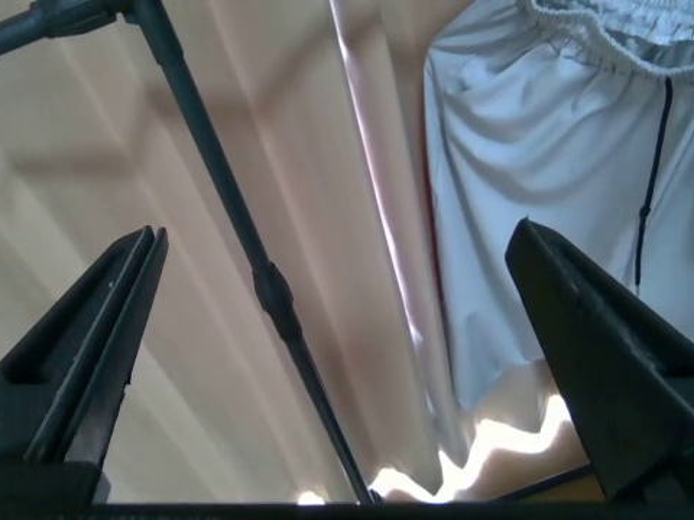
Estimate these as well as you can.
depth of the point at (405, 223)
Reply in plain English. The range from the camera to the point at (405, 223) is 69.6 centimetres.
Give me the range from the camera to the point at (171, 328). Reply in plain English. The point at (171, 328) appears at a camera distance of 73.0 centimetres.
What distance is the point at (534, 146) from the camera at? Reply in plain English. The scene depth at the point at (534, 146) is 54.8 centimetres.
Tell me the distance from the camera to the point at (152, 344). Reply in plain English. The point at (152, 344) lies at roughly 71.9 centimetres from the camera.
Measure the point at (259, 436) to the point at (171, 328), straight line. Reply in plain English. The real-world distance between the point at (259, 436) and the point at (171, 328) is approximately 38.8 centimetres.
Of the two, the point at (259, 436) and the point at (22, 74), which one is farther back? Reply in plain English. Of the point at (259, 436) and the point at (22, 74), the camera is farther from the point at (259, 436).
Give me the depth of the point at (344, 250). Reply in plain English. In this image, the depth of the point at (344, 250) is roughly 73.7 centimetres.
